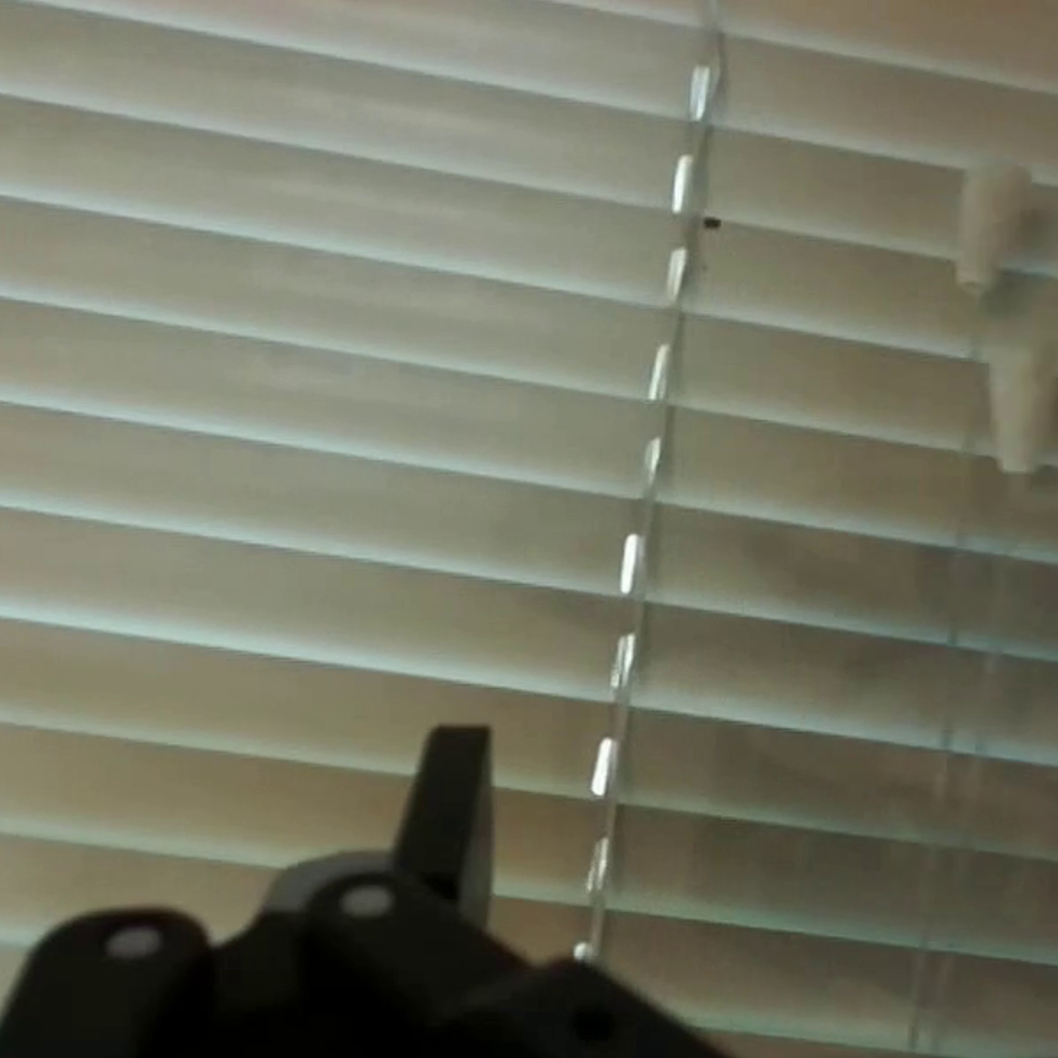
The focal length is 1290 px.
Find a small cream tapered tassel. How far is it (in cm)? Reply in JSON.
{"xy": [998, 184], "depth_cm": 25.9}
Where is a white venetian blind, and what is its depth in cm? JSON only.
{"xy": [122, 413], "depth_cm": 23.4}
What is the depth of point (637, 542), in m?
0.243
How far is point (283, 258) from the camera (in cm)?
24.0
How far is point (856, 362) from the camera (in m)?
0.252
